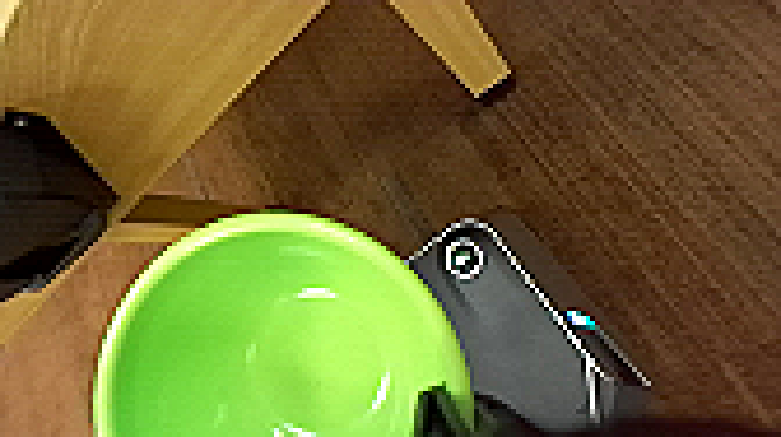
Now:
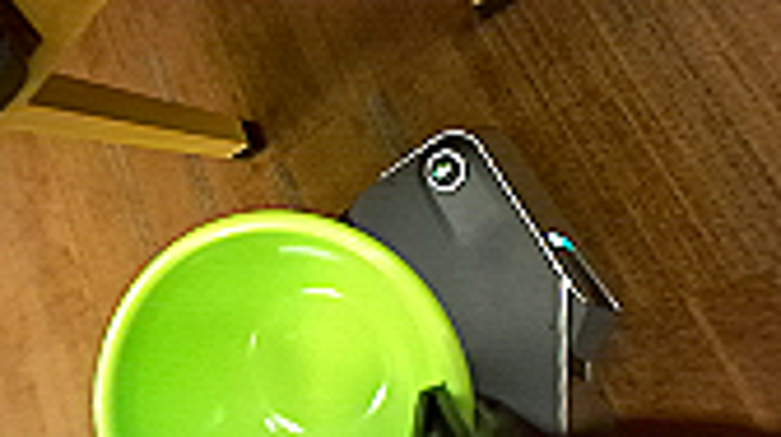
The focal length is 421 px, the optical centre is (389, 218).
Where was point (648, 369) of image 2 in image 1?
out of view
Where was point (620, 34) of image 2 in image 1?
[614, 114]
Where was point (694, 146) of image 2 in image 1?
[701, 213]
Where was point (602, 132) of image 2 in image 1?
[610, 203]
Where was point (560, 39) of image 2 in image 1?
[558, 121]
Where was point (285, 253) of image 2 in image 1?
moved
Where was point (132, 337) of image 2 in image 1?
moved
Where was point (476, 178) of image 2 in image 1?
[494, 267]
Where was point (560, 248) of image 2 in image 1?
[582, 328]
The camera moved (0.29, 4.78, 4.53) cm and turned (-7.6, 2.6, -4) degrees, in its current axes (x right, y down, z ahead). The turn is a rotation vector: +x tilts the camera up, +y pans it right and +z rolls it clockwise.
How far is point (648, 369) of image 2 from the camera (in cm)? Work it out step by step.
In image 1: out of view, so can't triangulate
Depth ≈ 71.4 cm
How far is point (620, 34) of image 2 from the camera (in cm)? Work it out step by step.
In image 1: (614, 114)
Lens distortion: small
Corrected for the turn = (614, 114) rotated by (7.6, -2.6, 4) degrees = (607, 72)
Disparity in y = 72 - 34 = 38 px
Pixels from centre = 72 - 218 = -146 px
Depth = (focal length * move down - pixels from centre * move ahead) / disparity = (421 * 4.78 - (-146) * 4.53) / 38 = (2012.38 - (-661.38)) / 38 = 2673.76 / 38 = 70.4 cm
